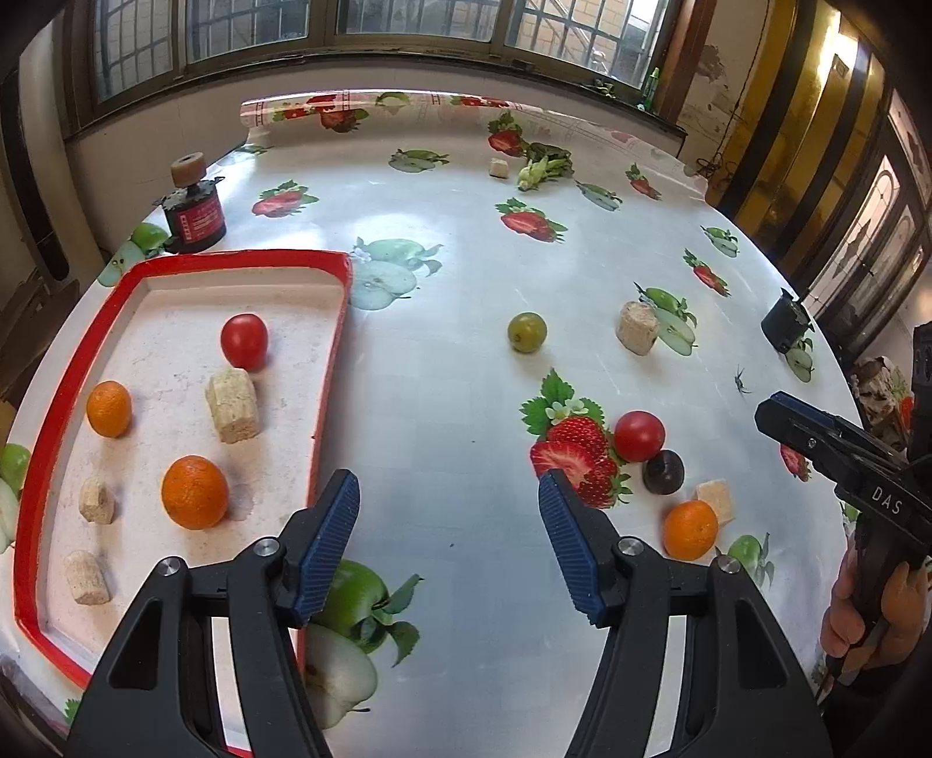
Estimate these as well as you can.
For someone behind the camera facing the same way, is the red tomato at x=243, y=341 on their left-hand side?
A) yes B) no

A)

Once the image is turned upside down by a half-turn rotation, is the green fruit at x=526, y=331 on the right or left of the red tomato at x=243, y=341?
A) left B) right

A)

To centre the red-and-black jar, which direction would be productive to pan, right or left?
A) right B) left

B)

Which piece, left or right, would the dark plum land in if the picture were sliced top to bottom at a point between the dark plum and the red-and-black jar?
A) left B) right

B)

From which side should air be blown at the dark plum to move it toward the photo's middle, left or right?
A) right B) left

A)

